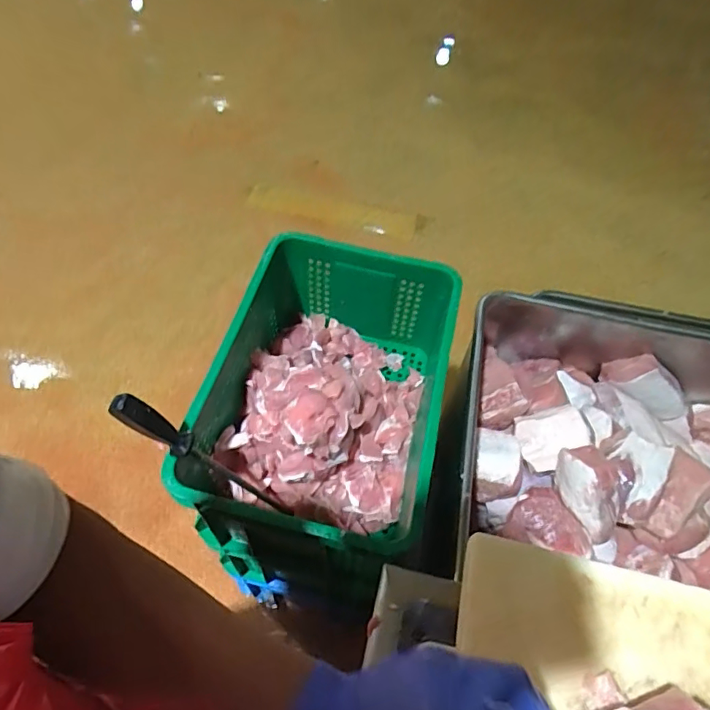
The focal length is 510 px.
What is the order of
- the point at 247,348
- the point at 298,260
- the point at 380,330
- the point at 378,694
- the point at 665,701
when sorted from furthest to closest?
the point at 380,330 > the point at 298,260 > the point at 247,348 > the point at 665,701 > the point at 378,694

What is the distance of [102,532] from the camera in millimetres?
346

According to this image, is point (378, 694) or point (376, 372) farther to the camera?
point (376, 372)

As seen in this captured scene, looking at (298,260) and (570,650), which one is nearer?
(570,650)

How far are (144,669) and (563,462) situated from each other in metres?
0.755

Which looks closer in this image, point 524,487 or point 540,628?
point 540,628

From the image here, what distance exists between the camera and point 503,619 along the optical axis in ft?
1.266

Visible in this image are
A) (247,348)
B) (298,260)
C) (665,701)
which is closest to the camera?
(665,701)

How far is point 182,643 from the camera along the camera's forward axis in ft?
1.086

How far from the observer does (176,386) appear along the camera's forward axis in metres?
1.684

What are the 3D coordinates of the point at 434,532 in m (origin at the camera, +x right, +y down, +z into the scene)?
(0.182, 0.406, 1.172)

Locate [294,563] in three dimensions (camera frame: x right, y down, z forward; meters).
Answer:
(-0.104, 0.361, 0.886)

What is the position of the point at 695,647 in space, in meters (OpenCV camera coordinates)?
(0.254, 0.219, 0.382)

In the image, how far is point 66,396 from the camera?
1.749 m

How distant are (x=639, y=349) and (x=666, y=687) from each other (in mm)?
900

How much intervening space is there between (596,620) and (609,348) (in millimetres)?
864

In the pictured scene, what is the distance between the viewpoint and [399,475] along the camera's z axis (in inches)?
35.61

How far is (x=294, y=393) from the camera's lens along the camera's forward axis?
2.849 feet

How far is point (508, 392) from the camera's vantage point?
0.986 metres

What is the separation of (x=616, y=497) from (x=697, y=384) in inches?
19.11

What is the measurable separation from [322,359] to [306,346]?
0.175 ft

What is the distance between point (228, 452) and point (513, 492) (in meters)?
0.521

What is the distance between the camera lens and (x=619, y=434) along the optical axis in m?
0.958
